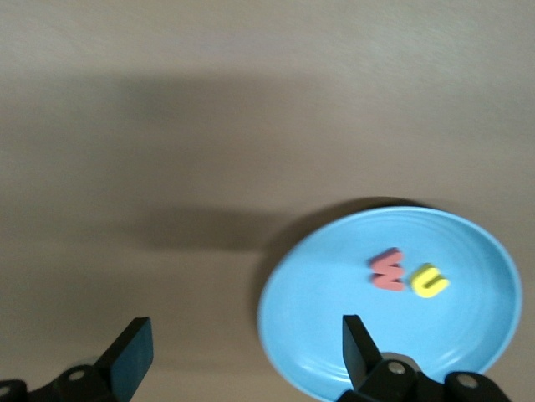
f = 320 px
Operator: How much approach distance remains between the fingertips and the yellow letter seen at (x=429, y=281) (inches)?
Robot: 3.5 inches
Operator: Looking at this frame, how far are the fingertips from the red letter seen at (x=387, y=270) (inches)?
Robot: 5.2 inches
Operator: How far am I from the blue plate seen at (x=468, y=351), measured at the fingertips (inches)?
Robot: 8.5 inches
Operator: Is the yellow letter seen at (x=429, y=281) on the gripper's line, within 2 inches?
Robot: no
